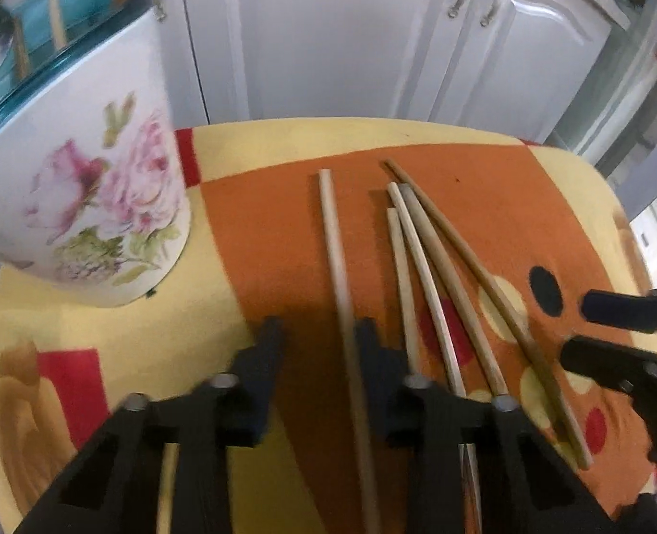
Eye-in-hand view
The distance between the lens and the pale chopstick at x=339, y=279 is 13.7cm.
The distance between the lens and the spot at pixel x=378, y=8 is 31.2cm.
The distance between the lens and the spot at pixel x=230, y=204 is 15.3cm.
The distance between the lens and the cabinet doors at x=342, y=34 is 35.3cm.
The distance between the lens and the floral utensil holder at x=97, y=212 is 7.0cm.
The distance between the lens and the spot at pixel x=341, y=345 is 12.7cm.
Checking the spot at pixel x=237, y=193 against the spot at pixel x=184, y=126, the one with less depth is the spot at pixel x=237, y=193.
